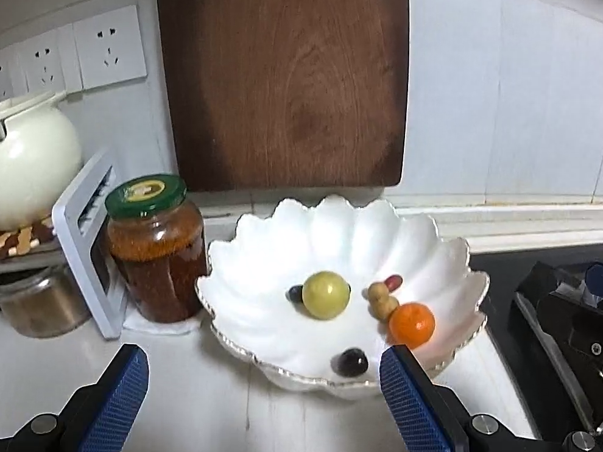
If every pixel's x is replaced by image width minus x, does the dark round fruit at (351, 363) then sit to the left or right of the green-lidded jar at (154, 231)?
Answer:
left
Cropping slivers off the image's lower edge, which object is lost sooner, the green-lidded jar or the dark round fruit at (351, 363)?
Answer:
the dark round fruit
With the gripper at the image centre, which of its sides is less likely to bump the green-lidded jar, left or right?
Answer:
right
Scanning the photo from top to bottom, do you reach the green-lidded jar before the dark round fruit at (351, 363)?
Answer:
yes
